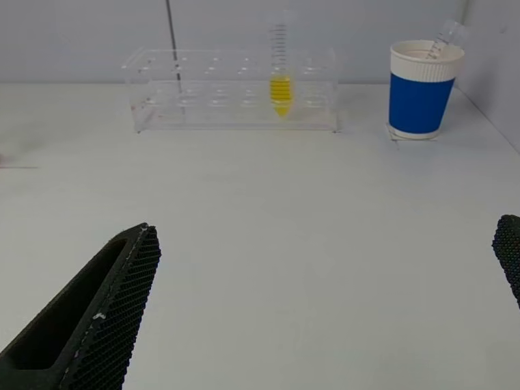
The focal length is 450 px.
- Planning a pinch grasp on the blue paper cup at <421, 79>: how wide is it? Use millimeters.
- about 63 millimeters
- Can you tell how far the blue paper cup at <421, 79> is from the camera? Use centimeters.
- about 45.7 centimeters
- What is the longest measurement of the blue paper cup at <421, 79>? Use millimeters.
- about 110 millimeters
